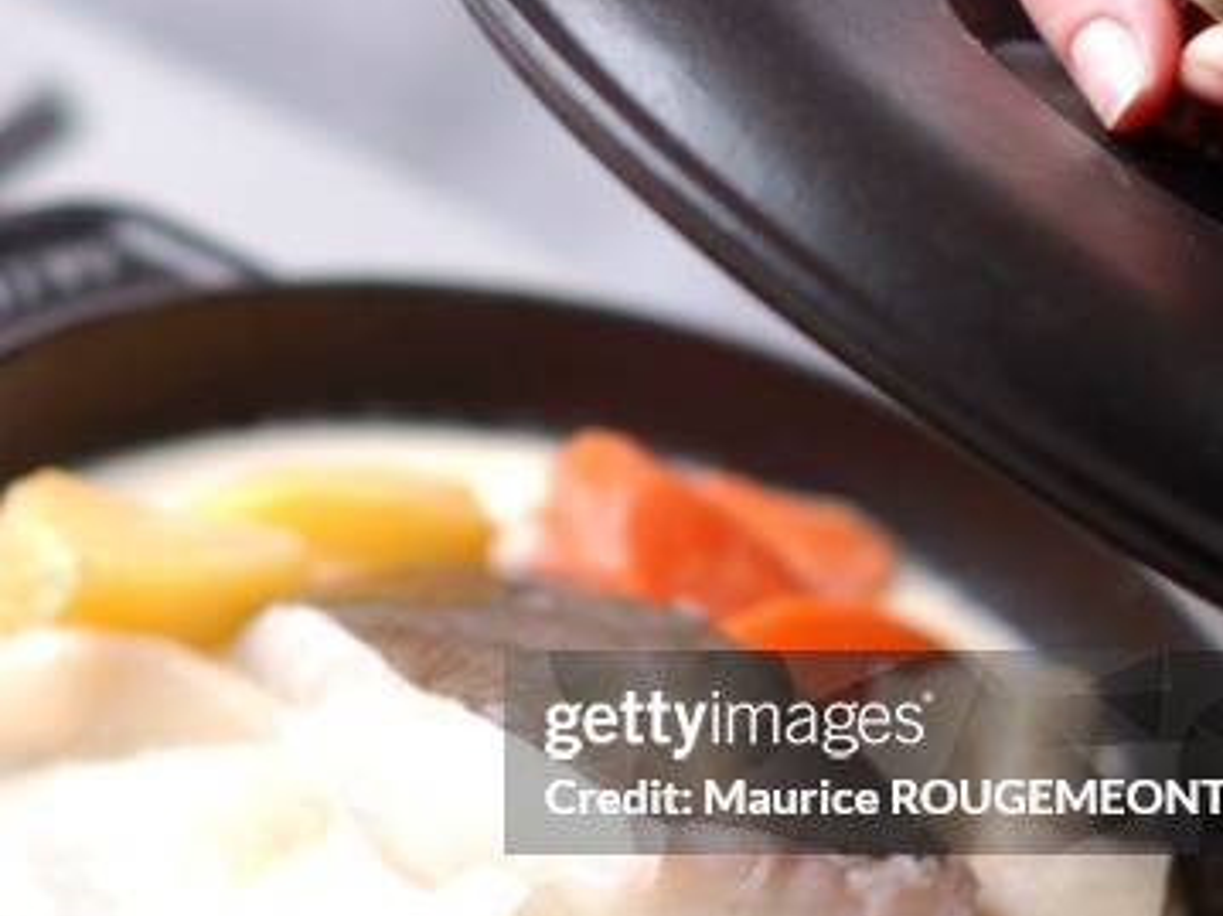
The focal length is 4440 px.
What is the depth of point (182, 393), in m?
0.824
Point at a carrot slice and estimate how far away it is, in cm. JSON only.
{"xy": [648, 532], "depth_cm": 78.4}
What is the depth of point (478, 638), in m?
0.718
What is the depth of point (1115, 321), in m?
0.589
